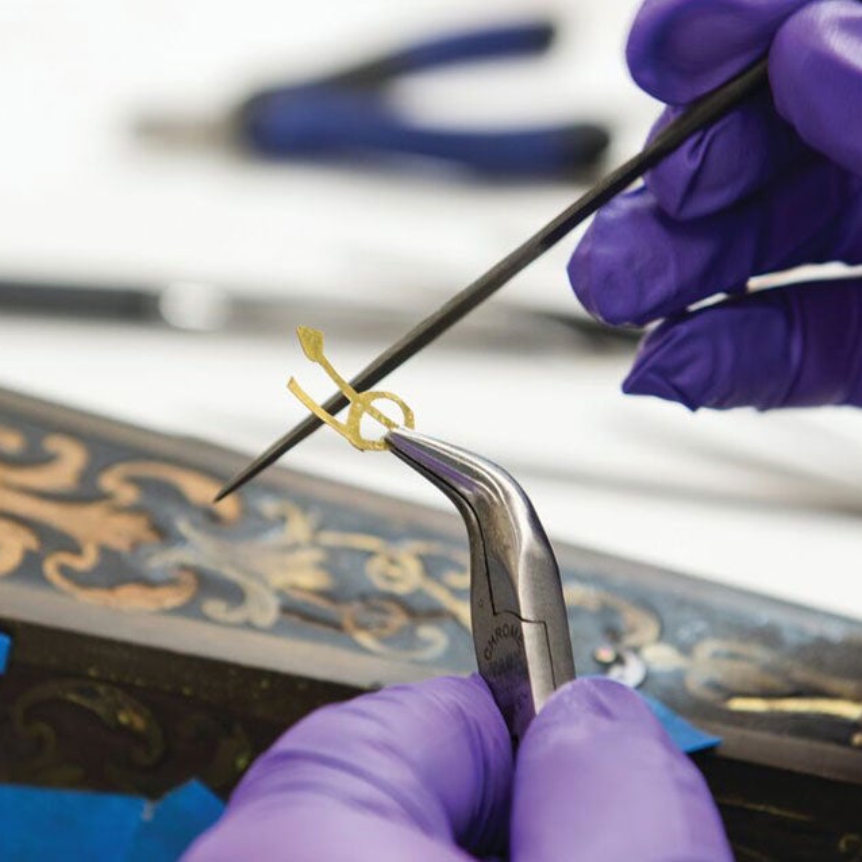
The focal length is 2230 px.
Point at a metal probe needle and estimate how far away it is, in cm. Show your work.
Position in the image: (519, 258)
Edges: (216, 499), (759, 66)
Apparent size = sqrt((759 - 216)**2 + (499 - 66)**2) = 695 px
Actual size ~ 8.9 cm
Depth = focal length * actual size / apparent size = 2230 * 8.9 / 695 = 28.6 cm
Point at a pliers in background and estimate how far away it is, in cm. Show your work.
Position in the image: (389, 130)
Edges: (139, 126), (599, 126)
Apparent size = 599 - 139 = 460 px
Actual size ~ 11.5 cm
Depth = focal length * actual size / apparent size = 2230 * 11.5 / 460 = 55.8 cm
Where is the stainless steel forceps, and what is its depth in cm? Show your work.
Position in the image: (501, 576)
Edges: (451, 445), (545, 701)
Apparent size = sqrt((545 - 451)**2 + (701 - 445)**2) = 273 px
Actual size ~ 3.4 cm
Depth = focal length * actual size / apparent size = 2230 * 3.4 / 273 = 27.8 cm
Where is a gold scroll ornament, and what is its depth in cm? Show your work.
Position in the image: (353, 396)
Edges: (299, 341), (387, 443)
Apparent size = sqrt((387 - 299)**2 + (443 - 341)**2) = 135 px
Actual size ~ 1.8 cm
Depth = focal length * actual size / apparent size = 2230 * 1.8 / 135 = 29.7 cm
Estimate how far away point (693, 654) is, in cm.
32.3
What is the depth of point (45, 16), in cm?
64.8
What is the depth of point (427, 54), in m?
0.596
